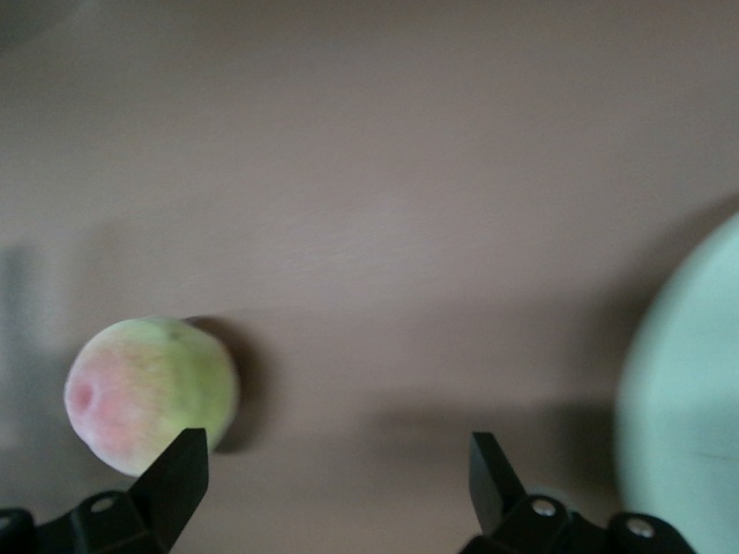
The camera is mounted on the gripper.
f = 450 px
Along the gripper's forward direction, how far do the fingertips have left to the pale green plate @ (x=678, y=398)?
15 mm
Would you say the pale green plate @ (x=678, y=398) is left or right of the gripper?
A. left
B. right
B.
